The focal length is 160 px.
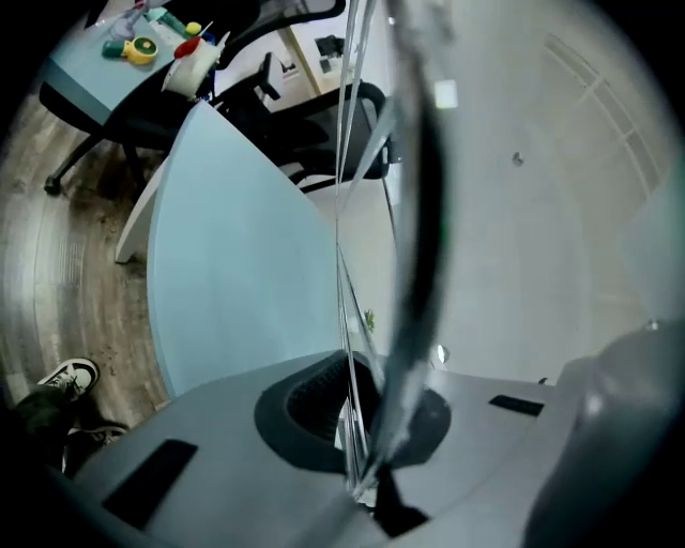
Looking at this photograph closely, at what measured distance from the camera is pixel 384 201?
816mm

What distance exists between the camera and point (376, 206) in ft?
2.71

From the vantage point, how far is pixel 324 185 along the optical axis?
0.93 m
